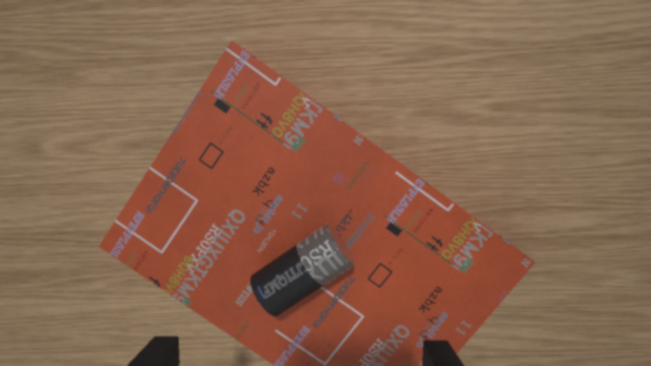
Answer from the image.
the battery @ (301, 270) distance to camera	20.2 cm.
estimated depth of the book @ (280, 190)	22.2 cm.
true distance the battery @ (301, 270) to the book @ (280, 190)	4.6 cm.
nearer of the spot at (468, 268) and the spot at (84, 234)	The spot at (468, 268).
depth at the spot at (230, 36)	23.9 cm.
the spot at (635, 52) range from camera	23.1 cm.
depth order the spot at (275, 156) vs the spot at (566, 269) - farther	The spot at (566, 269).
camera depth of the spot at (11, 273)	26.9 cm.
